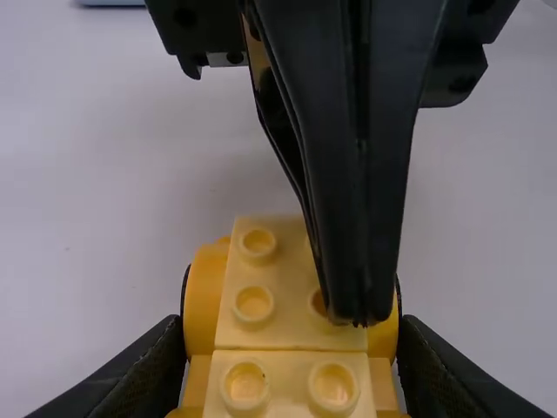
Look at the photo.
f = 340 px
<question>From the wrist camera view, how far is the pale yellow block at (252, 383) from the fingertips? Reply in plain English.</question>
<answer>Around 1.2 inches to the pale yellow block at (252, 383).</answer>
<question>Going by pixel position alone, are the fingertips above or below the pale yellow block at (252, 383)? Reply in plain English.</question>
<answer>In the photo, the fingertips are above the pale yellow block at (252, 383).</answer>
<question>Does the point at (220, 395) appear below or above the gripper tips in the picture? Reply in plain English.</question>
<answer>The point at (220, 395) appears below the gripper tips in the picture.</answer>
